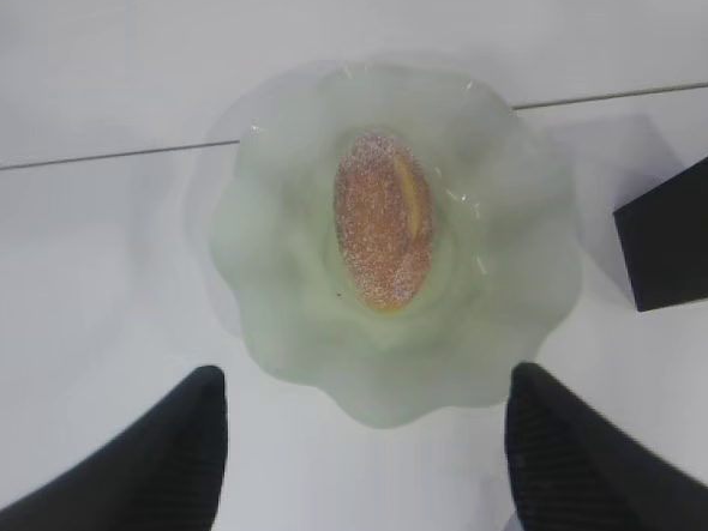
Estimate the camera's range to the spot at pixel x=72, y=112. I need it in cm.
Approx. 41.0 cm.

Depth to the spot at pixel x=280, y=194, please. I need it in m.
Approx. 0.377 m.

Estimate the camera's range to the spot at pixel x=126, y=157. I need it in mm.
Approx. 405 mm.

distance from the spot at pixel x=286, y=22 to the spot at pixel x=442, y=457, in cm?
Approx. 32.0 cm.

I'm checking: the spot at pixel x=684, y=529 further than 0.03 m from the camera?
Yes.

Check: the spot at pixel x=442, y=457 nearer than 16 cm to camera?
No.

